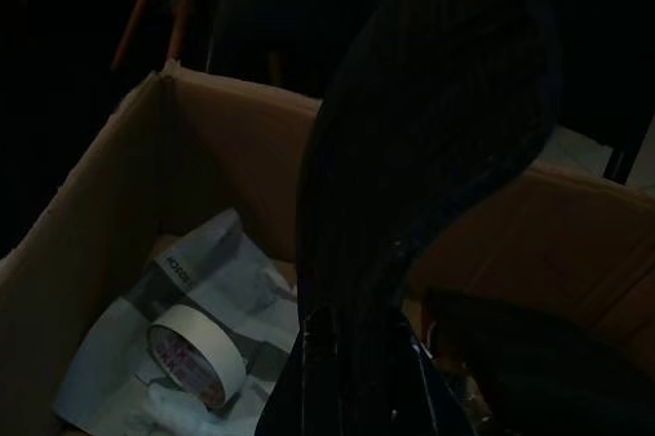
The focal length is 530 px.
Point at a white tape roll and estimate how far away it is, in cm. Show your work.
Location: (190, 346)
Endpoints: (160, 317), (236, 392)
Apparent size = √((236 - 160)² + (392 - 317)²) = 107 px
True size ≈ 7.4 cm
Distance = focal length × true size / apparent size = 530 × 7.4 / 107 = 36.7 cm
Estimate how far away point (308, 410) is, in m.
0.072
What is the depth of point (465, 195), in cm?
7.0
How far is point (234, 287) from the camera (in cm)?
43.3
